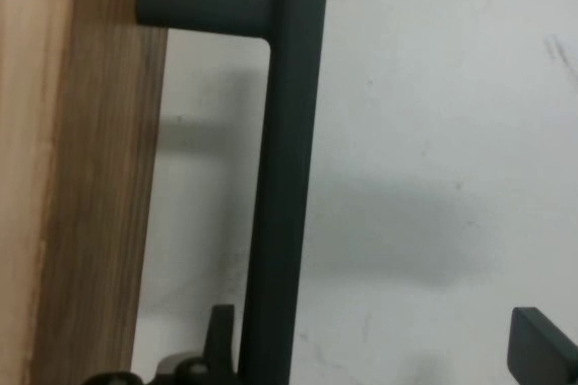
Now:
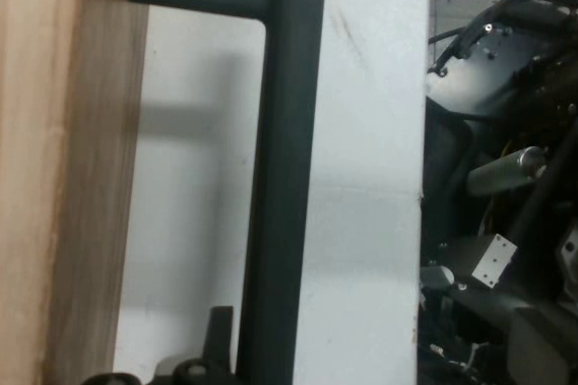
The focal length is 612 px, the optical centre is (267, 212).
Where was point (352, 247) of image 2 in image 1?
[571, 272]
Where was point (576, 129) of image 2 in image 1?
out of view
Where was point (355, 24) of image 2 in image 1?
[569, 48]
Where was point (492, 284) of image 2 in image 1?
out of view
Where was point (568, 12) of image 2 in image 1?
out of view
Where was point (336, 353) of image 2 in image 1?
hidden
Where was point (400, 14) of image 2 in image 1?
out of view
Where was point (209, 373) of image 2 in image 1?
on the gripper
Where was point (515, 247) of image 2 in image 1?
out of view
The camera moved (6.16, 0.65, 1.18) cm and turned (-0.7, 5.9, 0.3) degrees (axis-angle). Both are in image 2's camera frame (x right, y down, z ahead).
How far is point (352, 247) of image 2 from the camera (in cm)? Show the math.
In image 1: (571, 272)
Lens distortion: small
With the camera's turn undone = (571, 272) rotated by (0.7, -5.9, -0.3) degrees = (496, 261)
Disparity in x = 496 − 352 = 144 px
Pixels from centre = 496 − 267 = 229 px
Depth = (focal length × move right − pixels from centre × move ahead) / disparity = (612 × 6.16 − 229 × 1.18) / 144 = (3769.92 − 270.22) / 144 = 3499.7 / 144 = 24.3 cm
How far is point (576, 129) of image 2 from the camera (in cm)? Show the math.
In image 1: out of view, so can't triangulate
Estimated depth ≈ 57.4 cm
